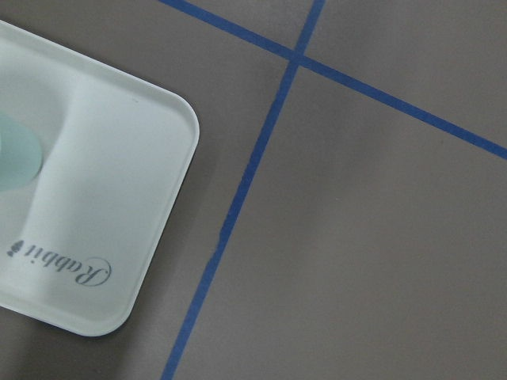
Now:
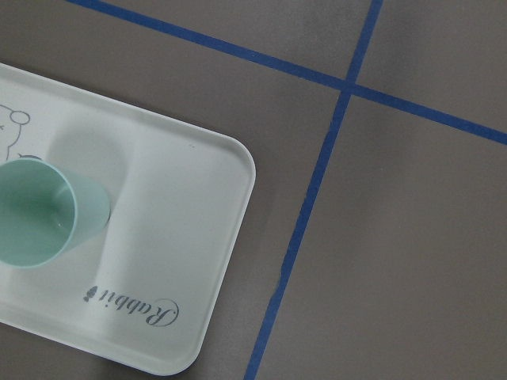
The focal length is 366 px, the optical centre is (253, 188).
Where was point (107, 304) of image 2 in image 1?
[33, 260]
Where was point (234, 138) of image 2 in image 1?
[179, 95]
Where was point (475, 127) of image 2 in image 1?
[412, 107]
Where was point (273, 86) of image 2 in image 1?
[223, 49]
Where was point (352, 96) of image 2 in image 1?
[300, 66]
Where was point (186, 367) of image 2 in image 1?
[115, 329]
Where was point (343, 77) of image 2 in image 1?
[292, 48]
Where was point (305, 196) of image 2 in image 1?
[248, 161]
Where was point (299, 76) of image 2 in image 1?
[249, 41]
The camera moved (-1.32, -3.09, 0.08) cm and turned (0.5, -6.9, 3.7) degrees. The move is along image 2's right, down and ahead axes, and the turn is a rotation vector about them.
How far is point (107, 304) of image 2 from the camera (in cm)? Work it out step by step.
Match in image 1: (33, 260)
Lens distortion: small
Corrected for the turn = (33, 260) rotated by (-0.5, 6.9, -3.7) degrees = (94, 271)
Parallax in y = 271 − 304 = -33 px
Pixels from centre = 271 − 188 = 83 px
Depth = (focal length × move down − pixels from centre × move ahead) ÷ parallax = (366 × (-3.09) − 83 × 0.08) ÷ (-33) = (-1130.94 − 6.64) ÷ (-33) = -1137.58 ÷ (-33) = 34.5 cm
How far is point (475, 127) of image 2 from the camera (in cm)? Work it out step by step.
Match in image 1: (412, 107)
Lens distortion: small
Corrected for the turn = (412, 107) rotated by (-0.5, 6.9, -3.7) degrees = (461, 93)
Parallax in y = 93 − 127 = -34 px
Pixels from centre = 93 − 188 = -95 px
Depth = (focal length × move down − pixels from centre × move ahead) ÷ parallax = (366 × (-3.09) − (-95) × 0.08) ÷ (-34) = (-1130.94 − (-7.6)) ÷ (-34) = -1123.34 ÷ (-34) = 33.0 cm
